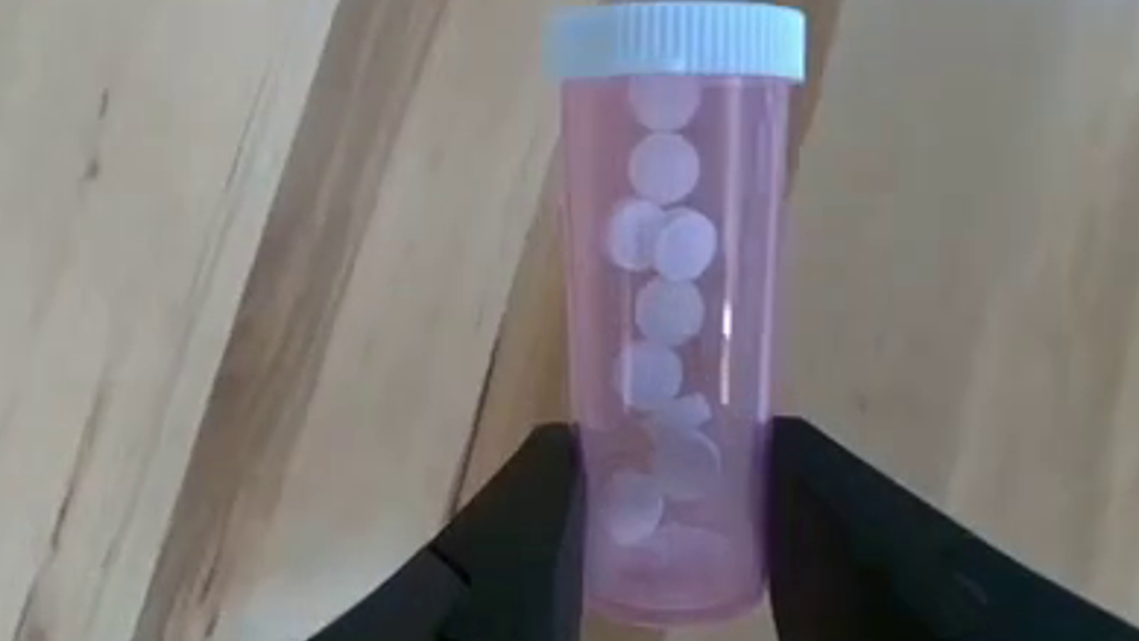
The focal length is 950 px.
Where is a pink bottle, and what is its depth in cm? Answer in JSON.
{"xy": [677, 74], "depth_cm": 10.3}
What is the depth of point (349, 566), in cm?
16.2
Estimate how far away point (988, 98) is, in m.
0.18
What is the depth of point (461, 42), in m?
0.17
